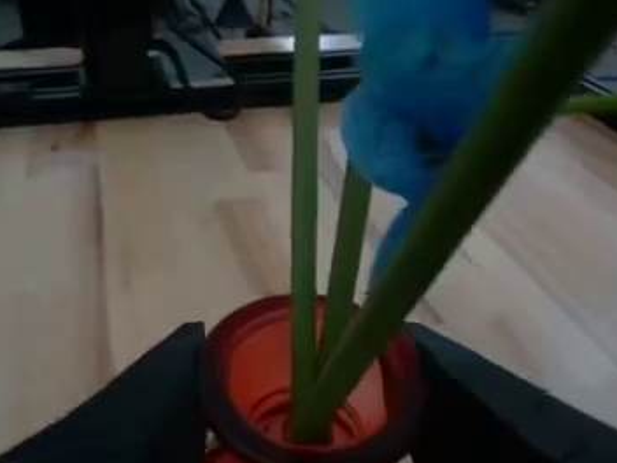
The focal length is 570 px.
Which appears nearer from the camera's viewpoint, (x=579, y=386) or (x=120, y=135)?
(x=579, y=386)

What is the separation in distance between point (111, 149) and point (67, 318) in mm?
159

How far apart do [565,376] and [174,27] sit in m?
0.349

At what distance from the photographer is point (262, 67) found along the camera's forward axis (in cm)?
46.3

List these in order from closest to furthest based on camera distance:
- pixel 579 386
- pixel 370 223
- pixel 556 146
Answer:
pixel 579 386
pixel 370 223
pixel 556 146

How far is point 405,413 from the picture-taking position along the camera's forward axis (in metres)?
0.085

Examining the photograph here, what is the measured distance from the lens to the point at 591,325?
267mm

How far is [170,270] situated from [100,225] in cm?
5.7

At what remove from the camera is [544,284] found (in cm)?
28.8

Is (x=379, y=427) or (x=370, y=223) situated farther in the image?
(x=370, y=223)

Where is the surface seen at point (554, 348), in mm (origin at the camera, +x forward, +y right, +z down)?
(252, 104, 50)

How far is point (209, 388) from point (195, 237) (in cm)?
21.5

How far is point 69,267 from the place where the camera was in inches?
10.44

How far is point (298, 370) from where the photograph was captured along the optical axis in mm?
87

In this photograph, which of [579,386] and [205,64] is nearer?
[579,386]

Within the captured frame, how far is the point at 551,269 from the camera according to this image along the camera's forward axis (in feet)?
0.983

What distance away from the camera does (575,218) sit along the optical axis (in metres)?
0.342

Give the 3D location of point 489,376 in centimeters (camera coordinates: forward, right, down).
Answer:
(8.3, 2.6, 2.1)

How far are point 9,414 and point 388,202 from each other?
226 mm

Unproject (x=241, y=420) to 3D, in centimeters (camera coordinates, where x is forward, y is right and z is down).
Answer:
(8.1, -1.0, 2.7)

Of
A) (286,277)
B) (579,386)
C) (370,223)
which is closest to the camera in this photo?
(579,386)

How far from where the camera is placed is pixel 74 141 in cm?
37.1

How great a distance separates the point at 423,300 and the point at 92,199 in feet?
0.622
